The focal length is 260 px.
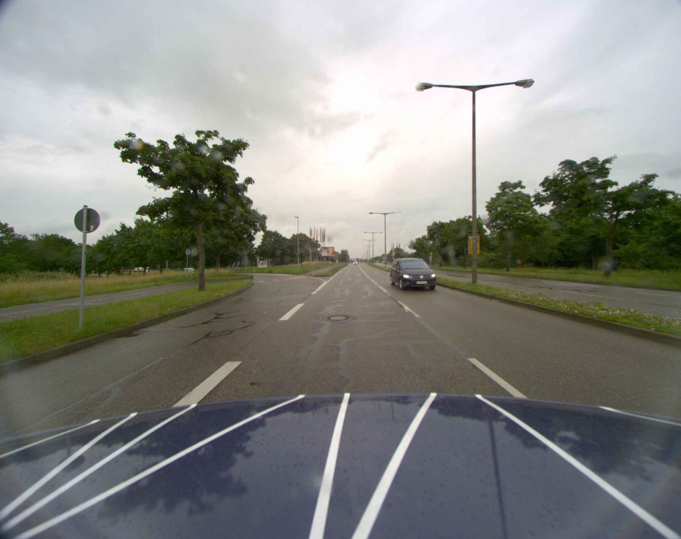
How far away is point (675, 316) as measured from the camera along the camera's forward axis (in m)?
7.04

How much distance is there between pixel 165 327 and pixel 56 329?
219 centimetres

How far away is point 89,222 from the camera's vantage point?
6120mm

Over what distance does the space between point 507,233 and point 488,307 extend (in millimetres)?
30450

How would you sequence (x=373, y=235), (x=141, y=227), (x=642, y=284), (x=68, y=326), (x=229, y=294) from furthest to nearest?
(x=373, y=235), (x=141, y=227), (x=642, y=284), (x=229, y=294), (x=68, y=326)

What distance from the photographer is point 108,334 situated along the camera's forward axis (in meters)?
6.21

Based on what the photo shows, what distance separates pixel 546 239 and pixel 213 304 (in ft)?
154

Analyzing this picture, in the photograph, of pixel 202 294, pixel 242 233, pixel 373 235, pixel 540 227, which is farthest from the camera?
pixel 373 235

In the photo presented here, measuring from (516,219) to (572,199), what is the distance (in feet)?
25.0

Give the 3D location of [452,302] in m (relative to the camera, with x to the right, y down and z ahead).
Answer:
(4.40, 1.30, 9.92)

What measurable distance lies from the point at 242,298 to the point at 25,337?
26.9 ft

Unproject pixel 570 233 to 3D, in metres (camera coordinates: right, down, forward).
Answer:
(39.86, -6.24, 43.00)

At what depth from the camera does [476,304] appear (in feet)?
30.3

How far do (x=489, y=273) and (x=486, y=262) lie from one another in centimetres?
1642

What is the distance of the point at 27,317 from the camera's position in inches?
331

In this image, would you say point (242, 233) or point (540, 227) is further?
point (242, 233)

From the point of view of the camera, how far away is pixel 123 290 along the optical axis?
51.0 ft

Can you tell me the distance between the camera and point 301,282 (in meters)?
22.8

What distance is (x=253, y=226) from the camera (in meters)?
34.5

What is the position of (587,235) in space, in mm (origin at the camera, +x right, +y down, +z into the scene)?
(38859, -5332, 38942)

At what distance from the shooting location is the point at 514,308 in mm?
8074

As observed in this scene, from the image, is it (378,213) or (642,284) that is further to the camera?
(378,213)

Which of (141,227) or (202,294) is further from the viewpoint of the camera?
(141,227)
